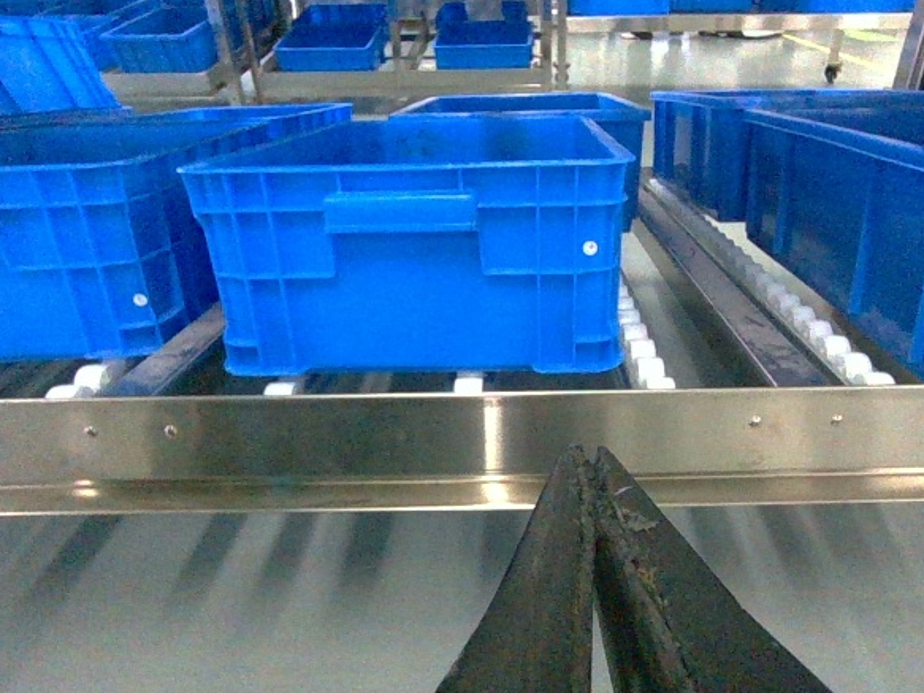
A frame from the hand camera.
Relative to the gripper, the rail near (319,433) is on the left.
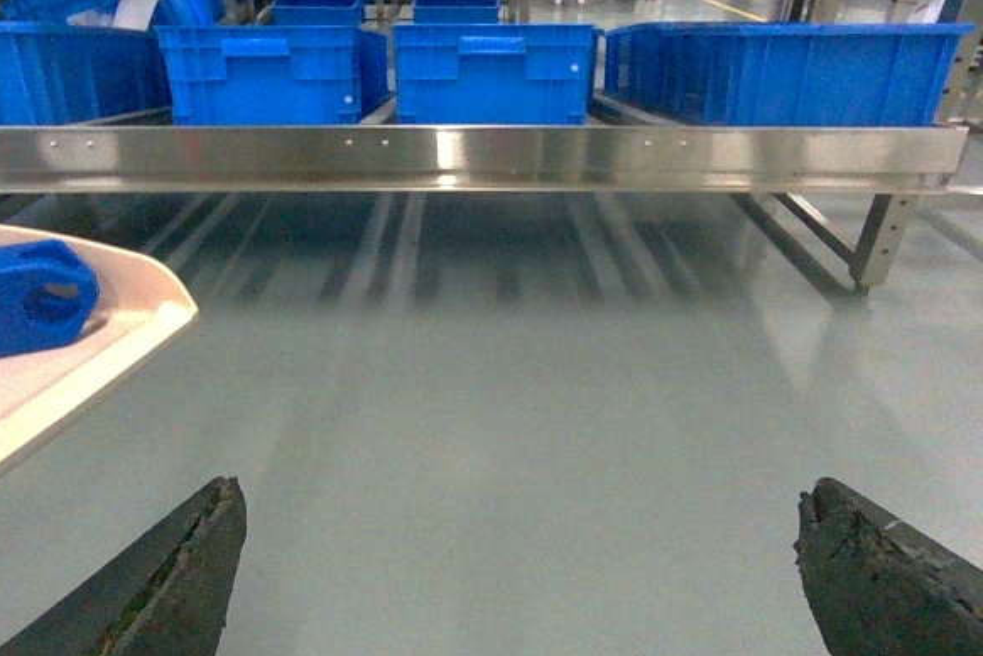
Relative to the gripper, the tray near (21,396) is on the left.
